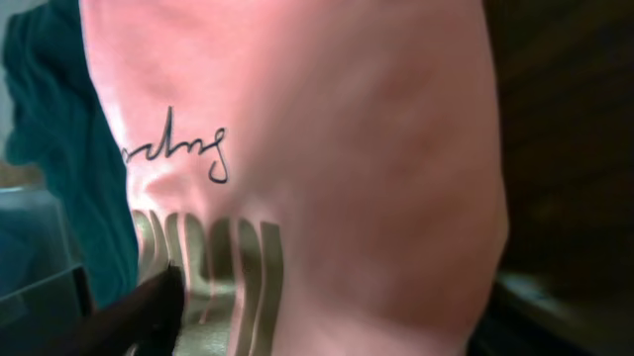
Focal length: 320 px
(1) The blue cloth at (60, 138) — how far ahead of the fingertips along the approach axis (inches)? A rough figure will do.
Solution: 3 in
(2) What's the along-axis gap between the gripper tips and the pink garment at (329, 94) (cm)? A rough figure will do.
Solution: 1 cm
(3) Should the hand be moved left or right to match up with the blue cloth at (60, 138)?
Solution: Left
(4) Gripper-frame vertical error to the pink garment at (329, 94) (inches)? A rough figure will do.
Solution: 2 in up
